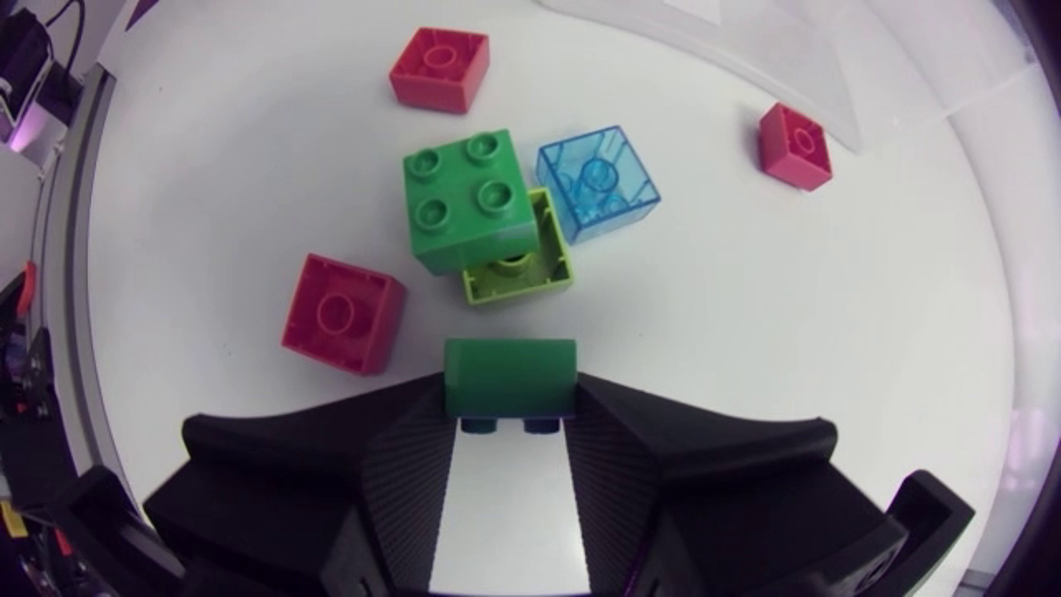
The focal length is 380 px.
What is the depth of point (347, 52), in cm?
15.5
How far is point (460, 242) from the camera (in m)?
0.091
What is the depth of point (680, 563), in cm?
3.3
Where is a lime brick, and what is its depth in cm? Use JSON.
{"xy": [536, 276], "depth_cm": 11.5}
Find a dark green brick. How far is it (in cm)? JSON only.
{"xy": [509, 373], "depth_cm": 9.5}
